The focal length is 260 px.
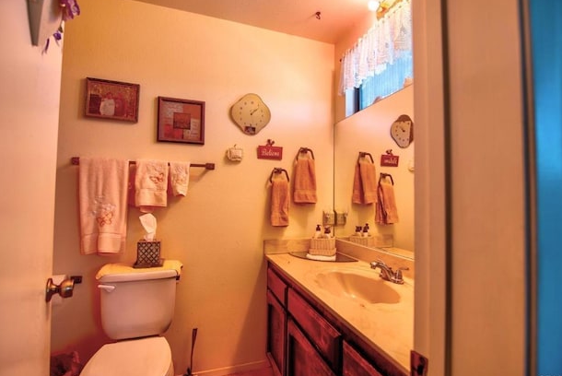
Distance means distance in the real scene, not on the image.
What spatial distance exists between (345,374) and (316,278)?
0.47m

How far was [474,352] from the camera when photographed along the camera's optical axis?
1.17 ft

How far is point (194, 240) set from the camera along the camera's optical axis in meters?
1.69

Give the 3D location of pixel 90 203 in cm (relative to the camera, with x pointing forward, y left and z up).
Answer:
(144, 104, -8)

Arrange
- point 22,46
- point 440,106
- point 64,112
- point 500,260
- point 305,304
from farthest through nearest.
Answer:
point 64,112
point 305,304
point 22,46
point 440,106
point 500,260

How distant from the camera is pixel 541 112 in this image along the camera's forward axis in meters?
0.31

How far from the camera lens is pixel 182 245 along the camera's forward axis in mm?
1667

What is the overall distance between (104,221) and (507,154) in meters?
1.67

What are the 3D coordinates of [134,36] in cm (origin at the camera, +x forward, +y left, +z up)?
(161, 90, 93)

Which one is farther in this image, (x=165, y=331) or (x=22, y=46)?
(x=165, y=331)

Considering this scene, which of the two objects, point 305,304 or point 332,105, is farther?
point 332,105

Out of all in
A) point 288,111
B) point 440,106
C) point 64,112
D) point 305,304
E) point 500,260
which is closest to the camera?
point 500,260

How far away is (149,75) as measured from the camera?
163cm

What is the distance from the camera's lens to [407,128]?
139cm

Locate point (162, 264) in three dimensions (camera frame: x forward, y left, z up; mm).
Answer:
(1514, 679, -442)

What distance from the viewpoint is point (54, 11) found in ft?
1.90

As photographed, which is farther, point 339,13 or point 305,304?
point 339,13

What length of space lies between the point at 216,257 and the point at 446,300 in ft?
5.01

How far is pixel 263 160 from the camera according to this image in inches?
72.4

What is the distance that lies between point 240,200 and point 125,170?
70cm

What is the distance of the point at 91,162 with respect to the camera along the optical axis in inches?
57.3

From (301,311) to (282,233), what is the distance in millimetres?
729

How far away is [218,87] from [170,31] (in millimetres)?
440
